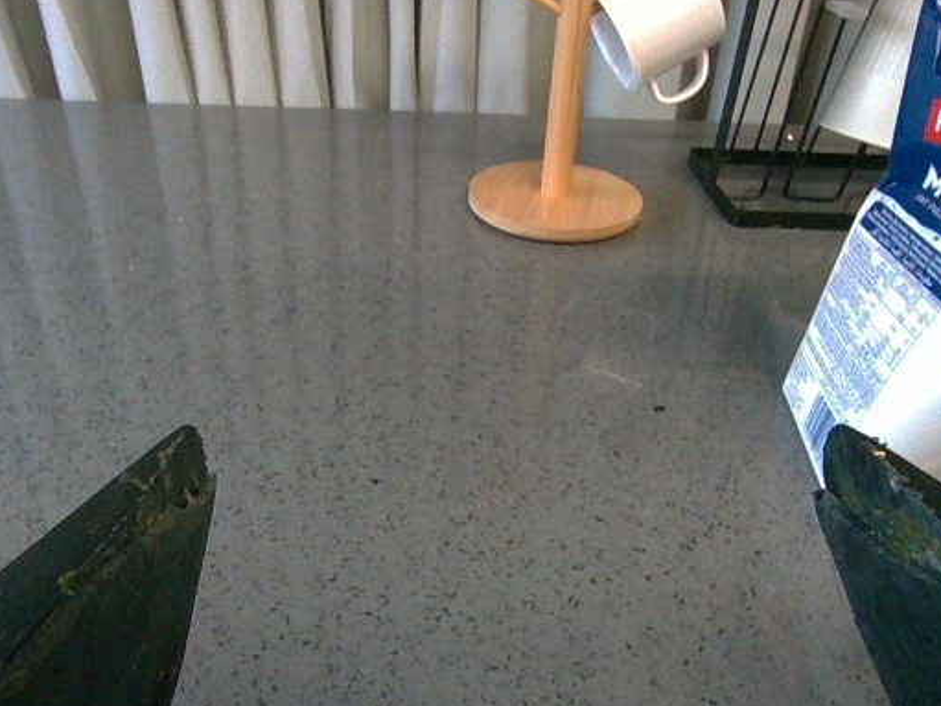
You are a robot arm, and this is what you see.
1. how much further does the gripper need to advance to be level with the small white cup
about 39.5 cm
2. how much further does the gripper need to advance to be level with the wooden mug tree
about 41.0 cm
3. how much further does the gripper need to advance to be level with the milk
about 15.9 cm
4. Looking at the gripper, is the milk off to its left or its right?
right
